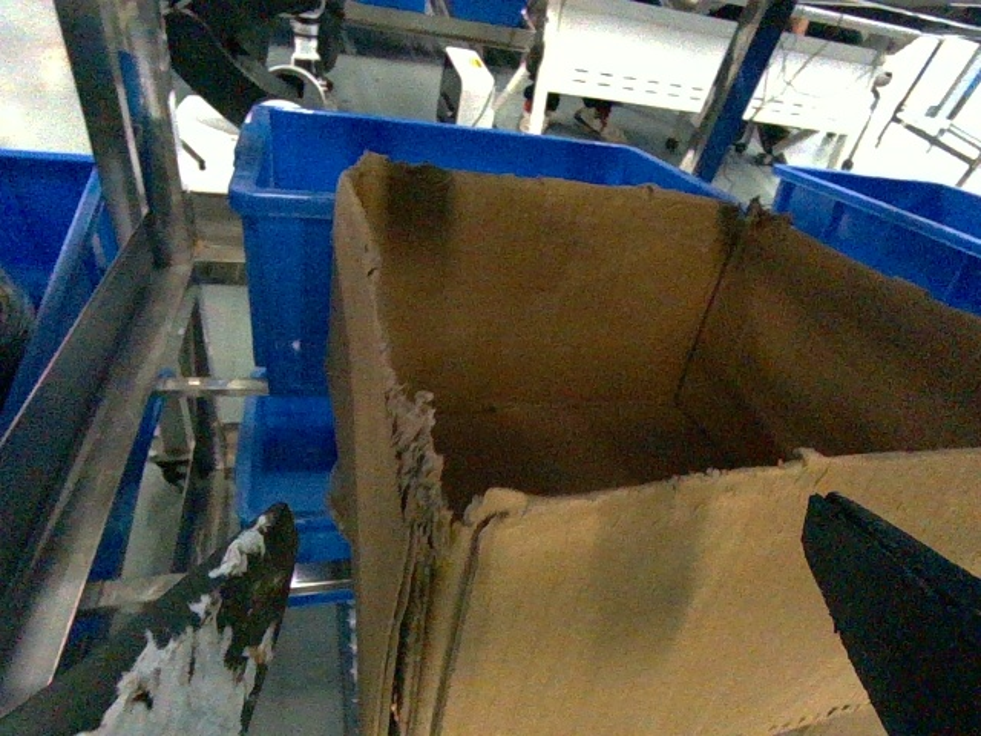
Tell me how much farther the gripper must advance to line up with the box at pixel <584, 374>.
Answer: The along-axis distance from the fingertips to the box at pixel <584, 374> works out to 38.9 centimetres.
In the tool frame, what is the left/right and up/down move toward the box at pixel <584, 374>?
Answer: The sideways and vertical offset from the gripper's axis to the box at pixel <584, 374> is 6.1 centimetres to the right and 19.9 centimetres down.
